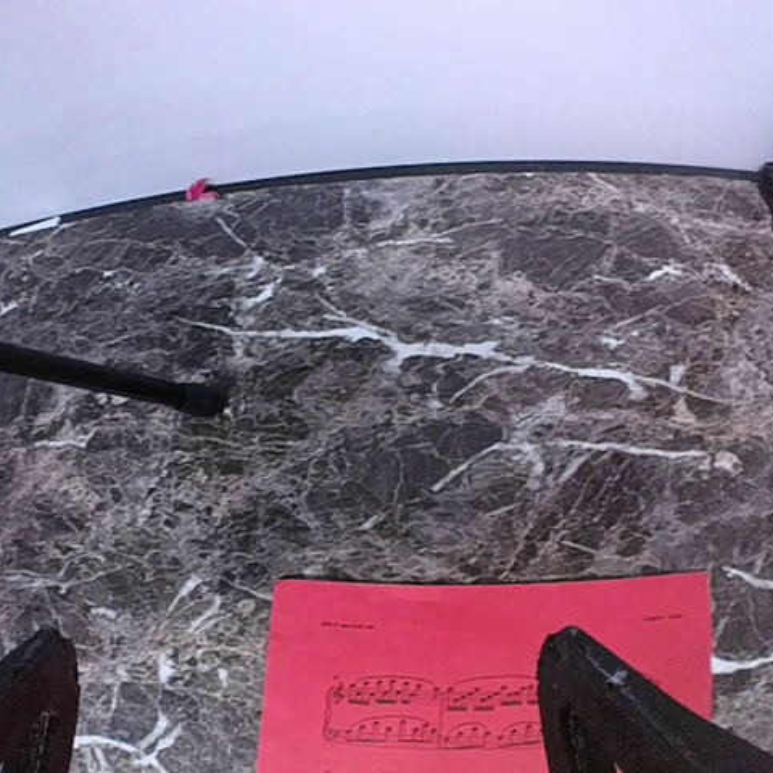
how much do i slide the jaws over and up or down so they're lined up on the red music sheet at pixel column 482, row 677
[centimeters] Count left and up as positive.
(-7.7, -11.9)

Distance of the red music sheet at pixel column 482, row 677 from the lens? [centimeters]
21.2

